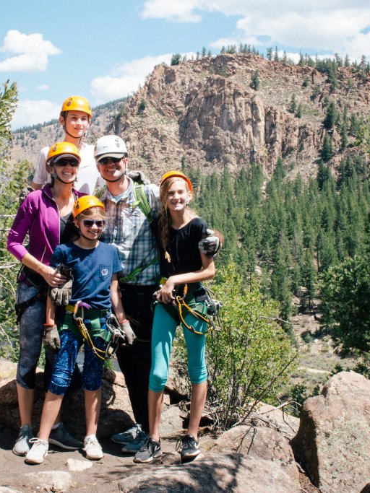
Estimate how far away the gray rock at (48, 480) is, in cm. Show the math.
Endpoints: (24, 481), (73, 481)
Physical span ≈ 34.3 cm
Span in the image = 73 − 24 = 49 px
Focal length ≈ 520 px
Distance from the camera = focal length × physical span ÷ span in the image = 520 × 34.3 ÷ 49 = 364.0 cm
